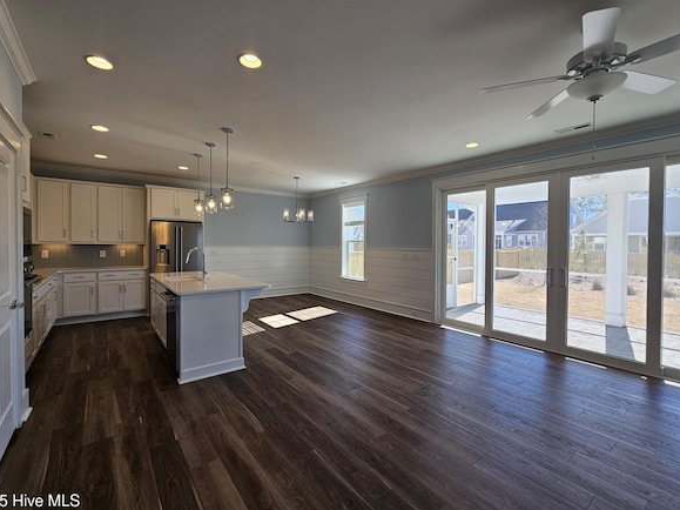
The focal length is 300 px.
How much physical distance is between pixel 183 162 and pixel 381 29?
4.19 meters

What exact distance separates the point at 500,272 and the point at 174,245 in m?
5.58

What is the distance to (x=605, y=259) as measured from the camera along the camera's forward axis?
3.64m

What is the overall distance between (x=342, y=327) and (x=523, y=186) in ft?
11.1

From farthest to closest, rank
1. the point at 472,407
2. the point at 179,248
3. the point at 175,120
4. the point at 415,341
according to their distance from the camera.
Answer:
the point at 179,248, the point at 415,341, the point at 175,120, the point at 472,407

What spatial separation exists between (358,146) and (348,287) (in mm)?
3715

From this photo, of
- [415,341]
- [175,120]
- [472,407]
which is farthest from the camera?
[415,341]

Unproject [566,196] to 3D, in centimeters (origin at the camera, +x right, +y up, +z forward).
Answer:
(285, 74, 387)

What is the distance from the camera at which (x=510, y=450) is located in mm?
2140

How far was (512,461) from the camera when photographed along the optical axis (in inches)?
80.4

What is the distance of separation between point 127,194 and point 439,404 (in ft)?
19.4

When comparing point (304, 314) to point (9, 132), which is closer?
point (9, 132)

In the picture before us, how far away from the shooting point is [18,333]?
2.21m

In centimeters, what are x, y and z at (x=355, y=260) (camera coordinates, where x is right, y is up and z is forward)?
(34, -11, 707)

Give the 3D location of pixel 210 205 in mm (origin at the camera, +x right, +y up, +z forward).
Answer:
(-1656, 643, 3843)

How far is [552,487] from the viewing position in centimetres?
183

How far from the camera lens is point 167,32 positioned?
1.82 metres

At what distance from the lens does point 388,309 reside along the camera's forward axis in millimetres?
6168

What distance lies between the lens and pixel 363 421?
2447mm

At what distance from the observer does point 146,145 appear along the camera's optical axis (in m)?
4.02

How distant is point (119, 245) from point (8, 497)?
4803mm

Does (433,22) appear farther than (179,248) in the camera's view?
No

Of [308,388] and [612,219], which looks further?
[612,219]
